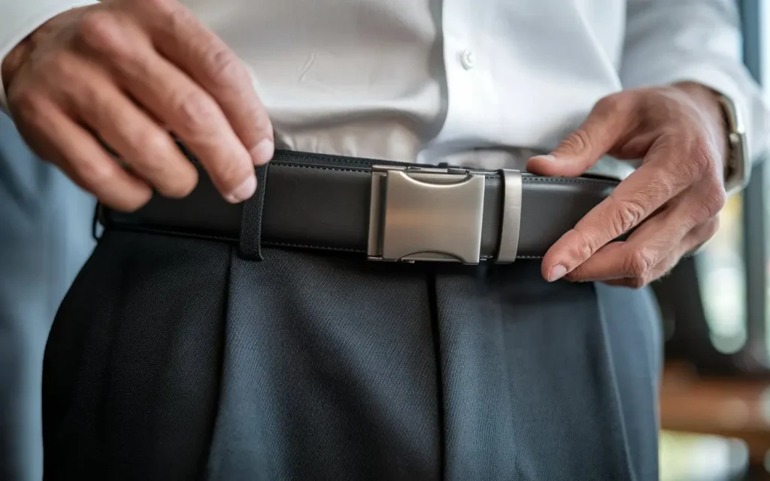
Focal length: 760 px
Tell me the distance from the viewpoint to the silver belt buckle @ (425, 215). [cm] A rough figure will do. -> 30 cm
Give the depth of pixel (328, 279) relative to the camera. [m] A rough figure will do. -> 0.32 m
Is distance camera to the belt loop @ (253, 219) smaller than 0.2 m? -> Nope
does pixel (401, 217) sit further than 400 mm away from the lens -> Nope
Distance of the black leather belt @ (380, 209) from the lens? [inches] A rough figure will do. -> 12 in
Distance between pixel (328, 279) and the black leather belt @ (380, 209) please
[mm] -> 39 mm
